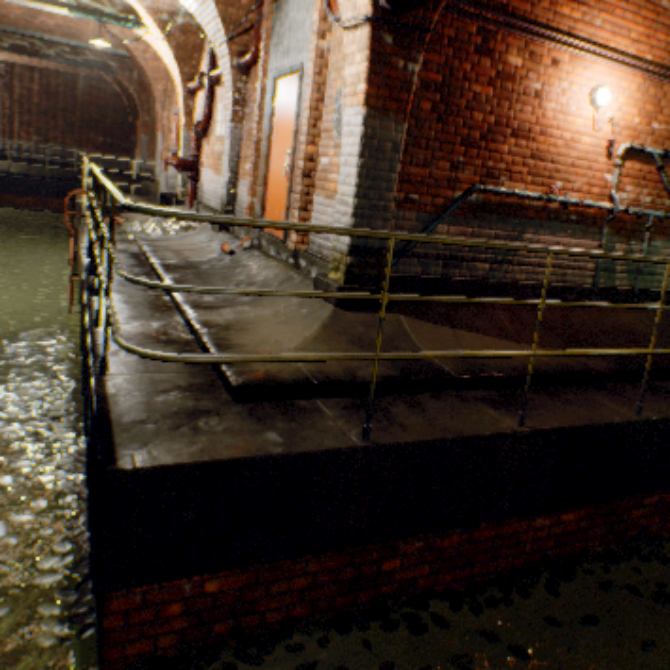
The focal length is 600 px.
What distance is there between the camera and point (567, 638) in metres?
5.20

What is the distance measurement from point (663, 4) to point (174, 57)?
10.6 meters

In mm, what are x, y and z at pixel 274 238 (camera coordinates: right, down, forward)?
(-750, -1326, 8140)

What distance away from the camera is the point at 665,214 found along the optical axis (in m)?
7.25

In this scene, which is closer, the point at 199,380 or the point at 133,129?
the point at 199,380

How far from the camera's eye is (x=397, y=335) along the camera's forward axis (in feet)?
18.5

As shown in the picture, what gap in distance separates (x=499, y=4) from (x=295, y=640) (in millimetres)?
5861

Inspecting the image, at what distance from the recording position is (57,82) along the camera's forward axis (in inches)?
1032

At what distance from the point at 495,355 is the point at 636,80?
478 cm

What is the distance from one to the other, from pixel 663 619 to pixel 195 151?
39.6ft

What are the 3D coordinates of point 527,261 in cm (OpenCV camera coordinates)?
(226, -88, 674)

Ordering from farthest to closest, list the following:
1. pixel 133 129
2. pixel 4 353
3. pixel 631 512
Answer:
pixel 133 129
pixel 4 353
pixel 631 512

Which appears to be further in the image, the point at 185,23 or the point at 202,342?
the point at 185,23

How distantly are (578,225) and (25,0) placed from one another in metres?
12.3

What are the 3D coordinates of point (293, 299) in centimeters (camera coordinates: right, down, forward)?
(-38, -40, 631)

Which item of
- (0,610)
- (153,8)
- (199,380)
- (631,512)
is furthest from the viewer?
(153,8)

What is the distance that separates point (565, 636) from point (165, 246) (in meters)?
8.02

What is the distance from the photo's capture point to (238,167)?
10349mm

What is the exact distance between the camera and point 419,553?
4291mm

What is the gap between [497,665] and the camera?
16.2 ft

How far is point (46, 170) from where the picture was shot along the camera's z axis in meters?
26.6

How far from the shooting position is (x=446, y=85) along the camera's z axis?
5772 mm

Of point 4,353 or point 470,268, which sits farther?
point 4,353
